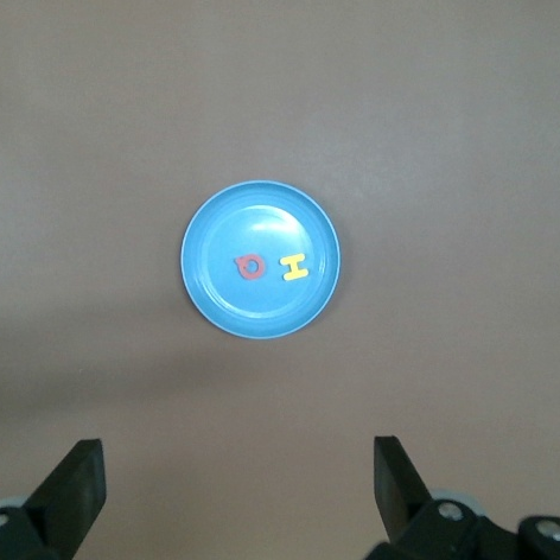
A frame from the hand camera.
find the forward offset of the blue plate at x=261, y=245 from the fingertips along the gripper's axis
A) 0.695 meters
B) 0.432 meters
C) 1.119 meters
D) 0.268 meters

B

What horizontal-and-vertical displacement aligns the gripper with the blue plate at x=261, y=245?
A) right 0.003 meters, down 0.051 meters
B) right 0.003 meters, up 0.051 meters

B

